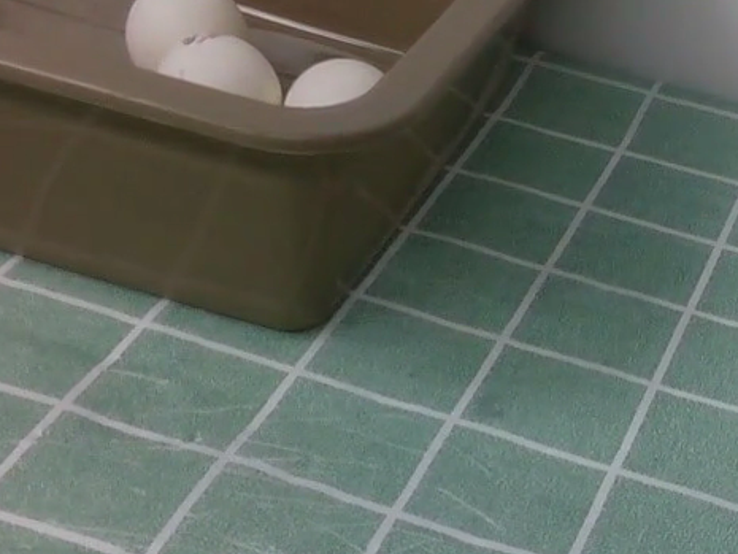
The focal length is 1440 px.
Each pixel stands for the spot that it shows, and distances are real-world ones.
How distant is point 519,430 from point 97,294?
5.29 inches

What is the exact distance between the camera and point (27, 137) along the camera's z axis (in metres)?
0.411

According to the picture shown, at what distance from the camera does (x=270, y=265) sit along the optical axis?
1.347 ft

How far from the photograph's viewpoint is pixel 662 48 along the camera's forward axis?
56.0 cm

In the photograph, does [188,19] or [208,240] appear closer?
[208,240]

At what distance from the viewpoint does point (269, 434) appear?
1.309 feet

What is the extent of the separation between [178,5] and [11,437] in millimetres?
176

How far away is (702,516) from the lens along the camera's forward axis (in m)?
0.376

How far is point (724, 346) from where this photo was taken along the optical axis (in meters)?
0.435

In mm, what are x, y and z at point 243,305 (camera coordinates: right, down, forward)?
(-36, 9, 431)

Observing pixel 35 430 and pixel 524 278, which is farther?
pixel 524 278

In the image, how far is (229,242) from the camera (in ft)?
1.344

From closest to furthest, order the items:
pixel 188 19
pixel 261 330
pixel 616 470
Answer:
pixel 616 470
pixel 261 330
pixel 188 19

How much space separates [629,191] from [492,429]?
0.448 ft

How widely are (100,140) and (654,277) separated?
17.7 centimetres

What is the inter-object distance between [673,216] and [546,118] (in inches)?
2.82

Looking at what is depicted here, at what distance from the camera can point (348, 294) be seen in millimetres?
443

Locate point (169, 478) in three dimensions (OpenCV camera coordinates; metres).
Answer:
(-0.052, 0.053, 0.386)

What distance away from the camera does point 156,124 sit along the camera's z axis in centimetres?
38.4

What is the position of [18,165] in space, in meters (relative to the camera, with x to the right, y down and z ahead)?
(-0.095, -0.030, 0.424)

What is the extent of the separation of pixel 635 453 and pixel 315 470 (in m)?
0.089

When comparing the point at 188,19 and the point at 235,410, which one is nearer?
the point at 235,410

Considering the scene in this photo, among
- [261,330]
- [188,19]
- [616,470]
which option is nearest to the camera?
[616,470]
